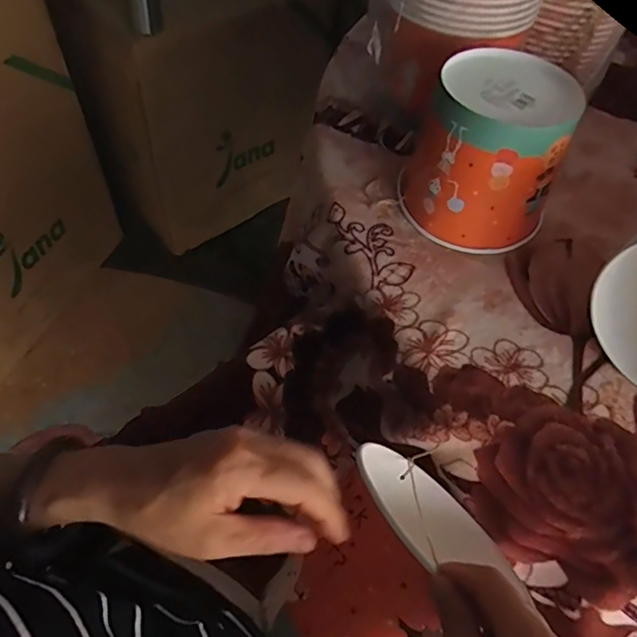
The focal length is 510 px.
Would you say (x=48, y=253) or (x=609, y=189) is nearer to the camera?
(x=609, y=189)

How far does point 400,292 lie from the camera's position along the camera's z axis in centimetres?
48.6

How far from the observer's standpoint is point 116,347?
1.430 meters

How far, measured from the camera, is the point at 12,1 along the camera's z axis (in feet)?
2.768

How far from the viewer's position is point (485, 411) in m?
0.416

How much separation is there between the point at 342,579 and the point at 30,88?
109.6cm

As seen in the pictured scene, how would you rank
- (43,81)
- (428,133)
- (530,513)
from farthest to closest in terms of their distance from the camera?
(43,81) > (428,133) > (530,513)

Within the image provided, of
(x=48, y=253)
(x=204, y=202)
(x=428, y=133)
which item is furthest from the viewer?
(x=204, y=202)

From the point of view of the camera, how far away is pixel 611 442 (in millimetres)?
405

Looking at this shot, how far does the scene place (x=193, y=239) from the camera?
1530 mm

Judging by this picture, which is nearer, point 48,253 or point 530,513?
point 530,513

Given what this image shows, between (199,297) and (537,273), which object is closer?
(537,273)

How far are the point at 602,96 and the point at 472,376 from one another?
1.807 feet

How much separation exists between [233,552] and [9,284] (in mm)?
1140

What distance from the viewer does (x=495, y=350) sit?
452mm

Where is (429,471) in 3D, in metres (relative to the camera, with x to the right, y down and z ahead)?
(0.103, 0.142, 0.471)

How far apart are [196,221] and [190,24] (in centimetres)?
50.5

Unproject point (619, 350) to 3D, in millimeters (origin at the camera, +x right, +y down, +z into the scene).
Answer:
(264, 28, 447)

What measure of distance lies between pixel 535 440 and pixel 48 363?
1259 mm

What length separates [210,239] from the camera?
5.134 feet

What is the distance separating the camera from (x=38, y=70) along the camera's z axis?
100.6cm

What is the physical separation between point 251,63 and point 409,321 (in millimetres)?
1237

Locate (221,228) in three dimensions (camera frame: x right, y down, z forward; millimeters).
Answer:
(-297, -277, 1563)
